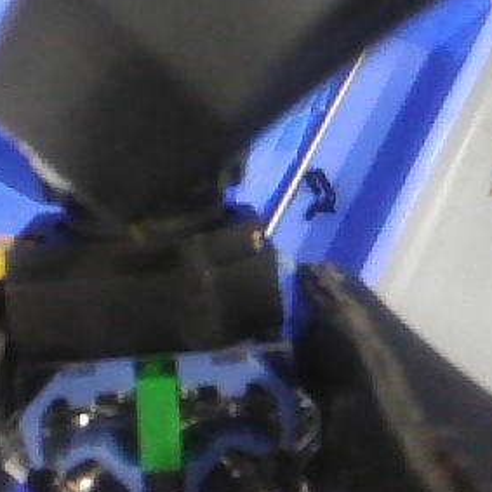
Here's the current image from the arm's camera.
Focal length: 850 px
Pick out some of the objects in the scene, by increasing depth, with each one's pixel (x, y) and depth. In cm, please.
1. small black part: [68, 298]; 10.0 cm
2. small black part: [325, 197]; 94.0 cm

